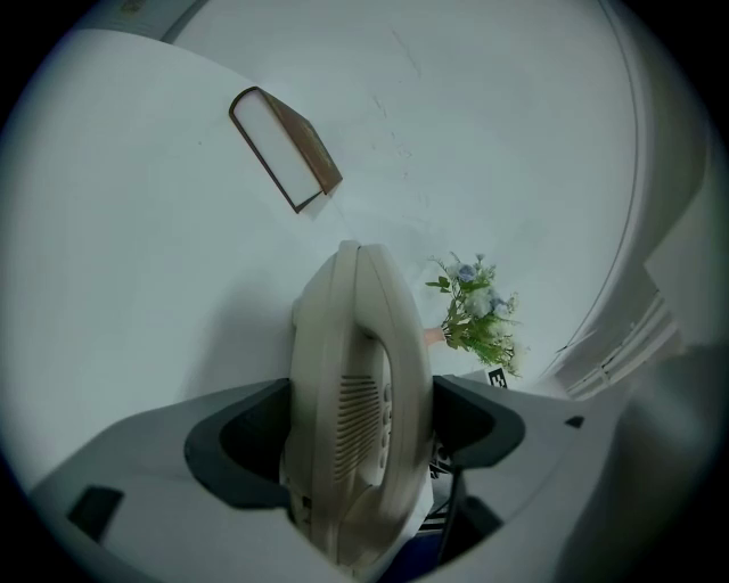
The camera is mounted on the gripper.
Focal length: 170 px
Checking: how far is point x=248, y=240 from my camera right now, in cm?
11.8
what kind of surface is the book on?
A plain white surface
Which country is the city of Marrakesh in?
Morocco
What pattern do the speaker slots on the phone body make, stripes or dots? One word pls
Stripes
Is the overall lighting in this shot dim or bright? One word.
Dim
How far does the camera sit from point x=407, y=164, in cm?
32.7
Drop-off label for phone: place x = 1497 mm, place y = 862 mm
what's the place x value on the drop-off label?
1497 mm
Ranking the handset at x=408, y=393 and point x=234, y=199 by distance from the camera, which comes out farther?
point x=234, y=199
